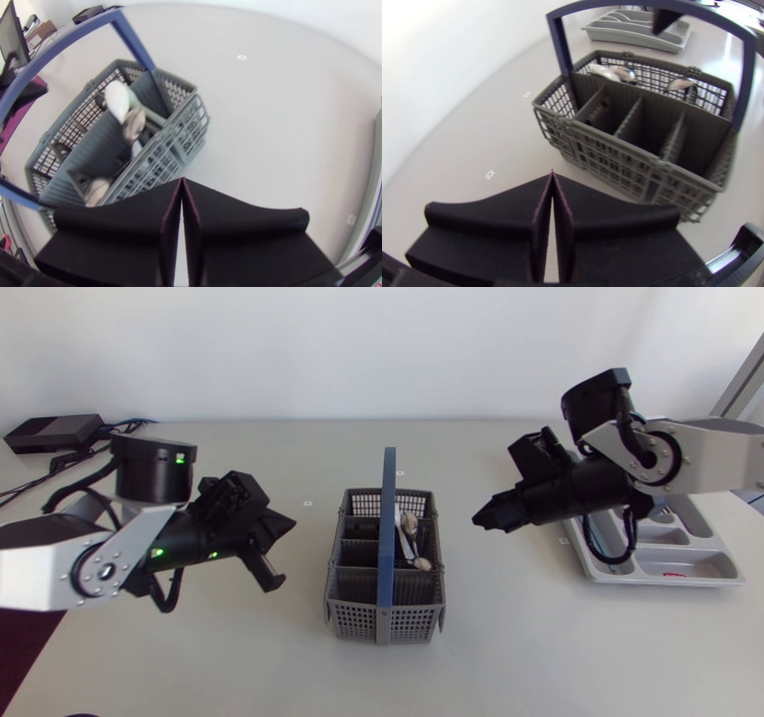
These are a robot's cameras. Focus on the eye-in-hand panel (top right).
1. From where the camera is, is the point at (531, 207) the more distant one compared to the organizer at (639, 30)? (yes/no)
no
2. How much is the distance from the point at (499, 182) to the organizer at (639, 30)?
59.6 cm
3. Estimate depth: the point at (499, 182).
29.4 cm
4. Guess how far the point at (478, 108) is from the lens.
47.4 cm
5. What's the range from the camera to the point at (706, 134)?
16.9 cm
